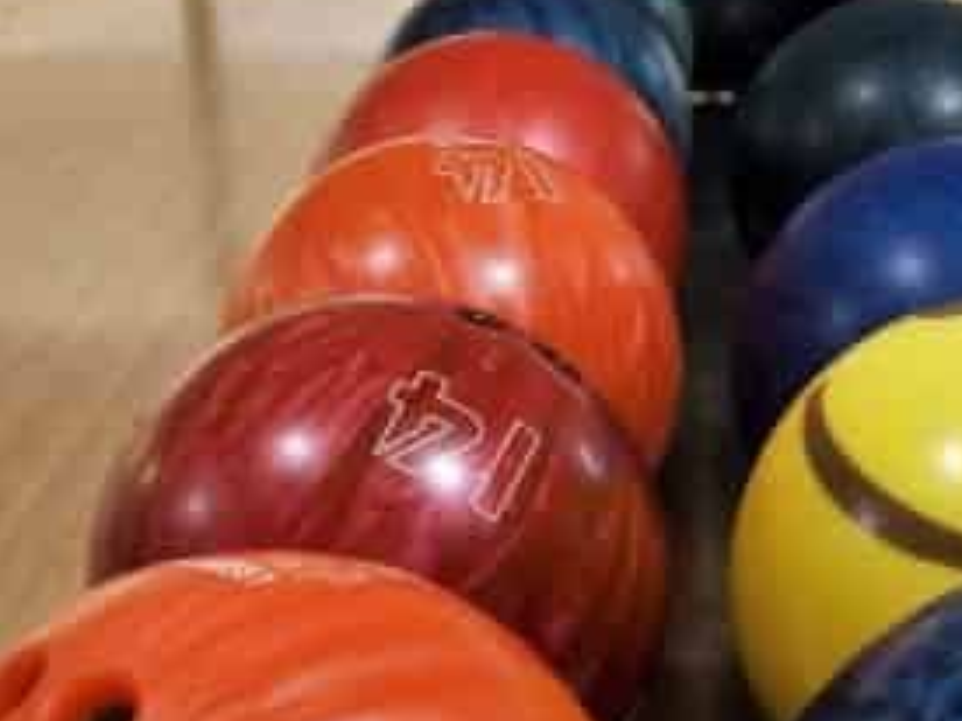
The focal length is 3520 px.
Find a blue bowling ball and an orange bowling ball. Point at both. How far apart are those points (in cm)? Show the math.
Blue bowling ball: at (935, 257), depth ≈ 157.6 cm
Orange bowling ball: at (484, 260), depth ≈ 154.0 cm
Difference in the image plane ≈ 20.0 cm
Depth difference = 157.6 − 154.0 = 3.6 cm
Distance = √(difference in the image plane² + depth difference²) = √(20.0² + 3.6²) = 20.3 cm
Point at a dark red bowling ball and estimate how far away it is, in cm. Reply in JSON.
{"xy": [407, 474], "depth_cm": 132.6}
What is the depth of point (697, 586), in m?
1.671
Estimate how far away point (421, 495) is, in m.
1.323
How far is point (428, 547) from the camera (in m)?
1.321
